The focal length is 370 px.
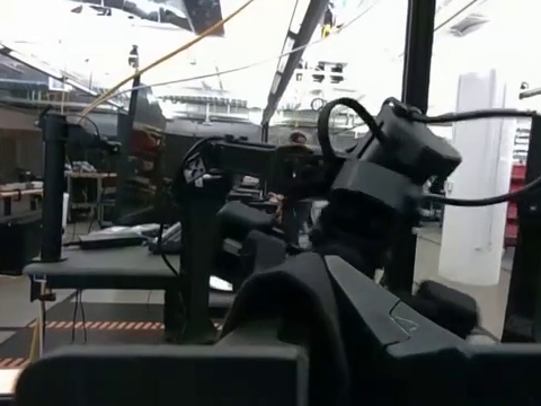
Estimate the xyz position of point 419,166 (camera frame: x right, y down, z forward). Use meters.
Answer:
(0.116, -0.028, 0.276)

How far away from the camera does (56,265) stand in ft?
3.236

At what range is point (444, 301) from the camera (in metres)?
0.229

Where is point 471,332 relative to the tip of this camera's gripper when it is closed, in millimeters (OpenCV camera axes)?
(118, 66, 125)

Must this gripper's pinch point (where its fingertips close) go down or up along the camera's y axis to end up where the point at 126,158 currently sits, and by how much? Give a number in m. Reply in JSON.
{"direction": "up", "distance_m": 0.146}

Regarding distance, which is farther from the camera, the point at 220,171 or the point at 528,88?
the point at 528,88

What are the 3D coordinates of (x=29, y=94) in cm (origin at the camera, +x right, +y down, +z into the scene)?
(-318.2, -144.2, 497.3)

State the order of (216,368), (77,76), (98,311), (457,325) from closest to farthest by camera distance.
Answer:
(216,368)
(457,325)
(98,311)
(77,76)

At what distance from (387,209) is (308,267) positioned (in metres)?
0.171

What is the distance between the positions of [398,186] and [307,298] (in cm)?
20.3

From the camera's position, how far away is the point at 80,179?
5.936 meters

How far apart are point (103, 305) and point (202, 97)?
292.8 centimetres

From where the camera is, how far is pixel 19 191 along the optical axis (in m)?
4.231

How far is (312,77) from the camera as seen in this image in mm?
4796

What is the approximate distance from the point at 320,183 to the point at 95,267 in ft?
2.762

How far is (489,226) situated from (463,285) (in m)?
0.740

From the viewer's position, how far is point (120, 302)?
3.228 meters

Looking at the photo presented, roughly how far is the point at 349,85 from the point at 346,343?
5.098 meters

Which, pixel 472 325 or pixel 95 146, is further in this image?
pixel 95 146

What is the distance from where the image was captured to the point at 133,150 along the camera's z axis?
1067 mm

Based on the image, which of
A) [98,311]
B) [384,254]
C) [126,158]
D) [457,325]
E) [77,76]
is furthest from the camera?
[77,76]

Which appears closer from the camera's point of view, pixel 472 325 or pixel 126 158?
pixel 472 325

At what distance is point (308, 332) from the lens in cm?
6.4

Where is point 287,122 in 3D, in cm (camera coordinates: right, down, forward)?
(24.6, -109.8, 498.6)

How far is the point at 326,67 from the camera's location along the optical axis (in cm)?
474.2

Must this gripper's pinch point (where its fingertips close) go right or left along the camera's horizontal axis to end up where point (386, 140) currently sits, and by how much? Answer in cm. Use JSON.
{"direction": "right", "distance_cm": 7.6}

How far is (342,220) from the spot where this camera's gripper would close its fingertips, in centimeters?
16.0
